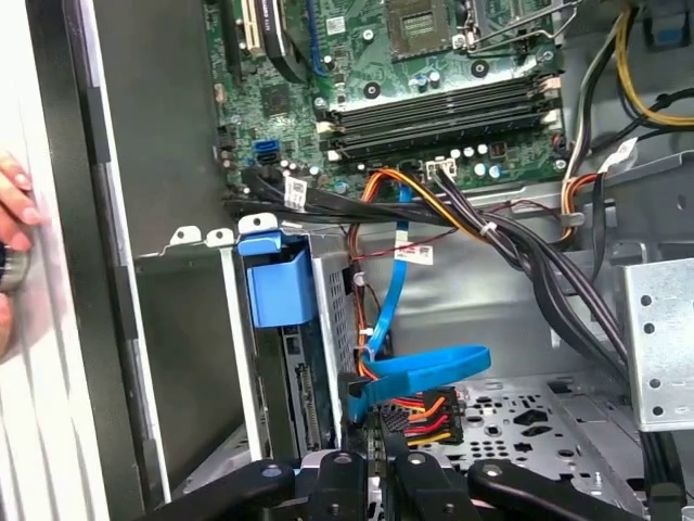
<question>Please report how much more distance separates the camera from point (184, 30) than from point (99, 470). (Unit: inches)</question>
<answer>4 inches</answer>
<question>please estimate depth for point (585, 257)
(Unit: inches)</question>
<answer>9 inches</answer>
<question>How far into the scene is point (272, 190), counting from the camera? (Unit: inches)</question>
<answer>10 inches</answer>
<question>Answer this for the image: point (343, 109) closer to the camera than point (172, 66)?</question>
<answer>no</answer>
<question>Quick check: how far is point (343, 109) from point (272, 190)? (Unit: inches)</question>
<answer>4 inches</answer>
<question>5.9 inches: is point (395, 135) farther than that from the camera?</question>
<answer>yes</answer>
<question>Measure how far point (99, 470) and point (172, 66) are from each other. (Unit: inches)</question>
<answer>9 inches</answer>
